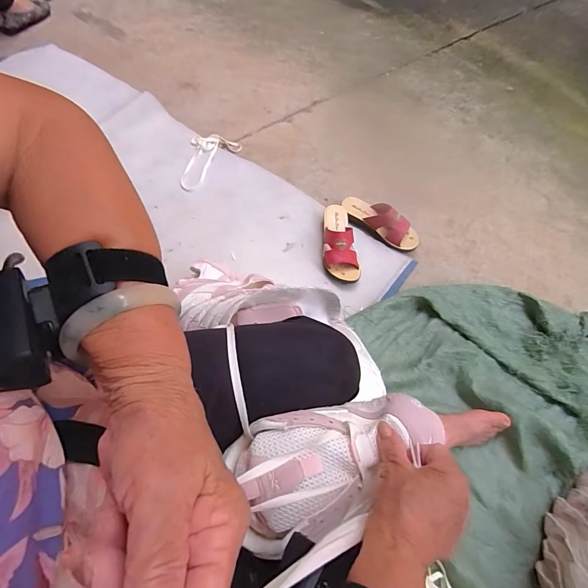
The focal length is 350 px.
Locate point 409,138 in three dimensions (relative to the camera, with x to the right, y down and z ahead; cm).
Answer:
(38.3, -51.5, 115.8)

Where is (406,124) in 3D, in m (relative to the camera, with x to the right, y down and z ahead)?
(0.384, -0.580, 1.197)

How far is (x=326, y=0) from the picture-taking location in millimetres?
1580

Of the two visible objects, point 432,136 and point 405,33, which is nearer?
point 432,136

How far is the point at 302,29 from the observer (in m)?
1.456

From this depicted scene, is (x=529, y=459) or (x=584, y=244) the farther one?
(x=584, y=244)

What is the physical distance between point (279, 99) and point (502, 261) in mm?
904

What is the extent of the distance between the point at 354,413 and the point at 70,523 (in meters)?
0.255

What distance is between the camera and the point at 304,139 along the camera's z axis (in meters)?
1.117

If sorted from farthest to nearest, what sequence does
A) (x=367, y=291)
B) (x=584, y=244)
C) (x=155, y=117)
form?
(x=155, y=117), (x=584, y=244), (x=367, y=291)

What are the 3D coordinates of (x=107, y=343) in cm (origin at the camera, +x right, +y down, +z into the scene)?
(-9.4, 2.5, 17.6)

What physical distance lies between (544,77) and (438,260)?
1057 millimetres

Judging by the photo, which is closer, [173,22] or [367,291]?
[367,291]

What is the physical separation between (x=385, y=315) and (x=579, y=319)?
17.79 inches

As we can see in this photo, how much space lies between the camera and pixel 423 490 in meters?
0.261

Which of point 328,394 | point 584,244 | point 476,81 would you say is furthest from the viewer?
point 476,81

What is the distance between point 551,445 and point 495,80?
1.345m

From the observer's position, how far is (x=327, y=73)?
1339 millimetres

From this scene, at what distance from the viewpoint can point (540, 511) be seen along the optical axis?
65.6 cm

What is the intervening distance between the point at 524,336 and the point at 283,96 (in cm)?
107.2

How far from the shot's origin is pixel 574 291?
2.961 ft

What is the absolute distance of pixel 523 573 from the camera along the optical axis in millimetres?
605

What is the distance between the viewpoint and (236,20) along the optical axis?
1431 mm
